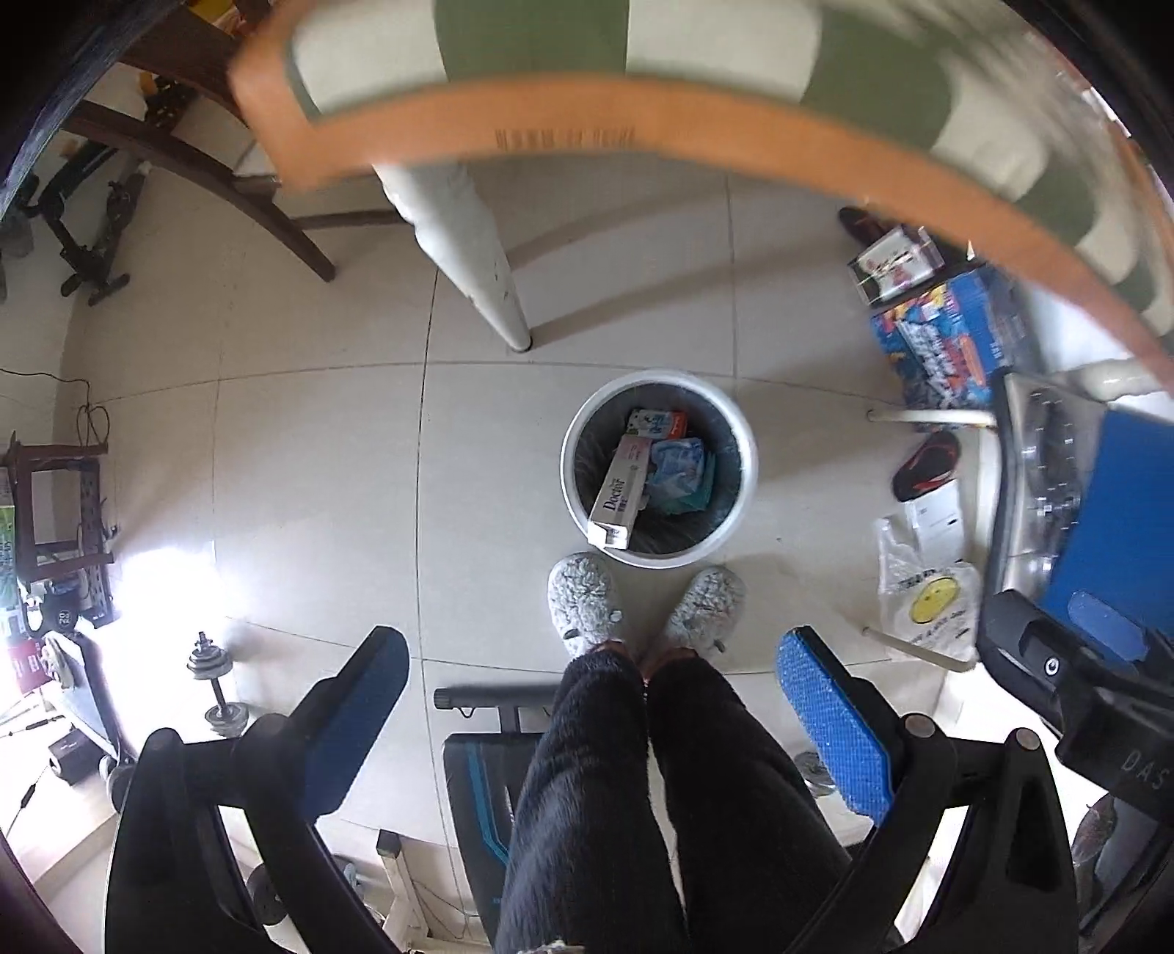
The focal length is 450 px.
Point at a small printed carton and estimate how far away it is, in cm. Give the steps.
Position in the image: (655, 423)
Edge pixels: (627, 423), (686, 427)
Apparent size = sqrt((686 - 627)**2 + (427 - 423)**2) = 59 px
Real size ~ 9.0 cm
Distance from the camera = focal length * real size / apparent size = 450 * 9.0 / 59 = 68.6 cm
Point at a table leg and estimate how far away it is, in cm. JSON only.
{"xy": [476, 251], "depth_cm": 38.0}
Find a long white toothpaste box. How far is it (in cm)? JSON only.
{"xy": [619, 492], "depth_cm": 56.5}
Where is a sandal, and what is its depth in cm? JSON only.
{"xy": [927, 462], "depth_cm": 80.8}
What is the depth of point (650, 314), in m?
0.81
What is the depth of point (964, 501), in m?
0.83
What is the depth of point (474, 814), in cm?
73.8
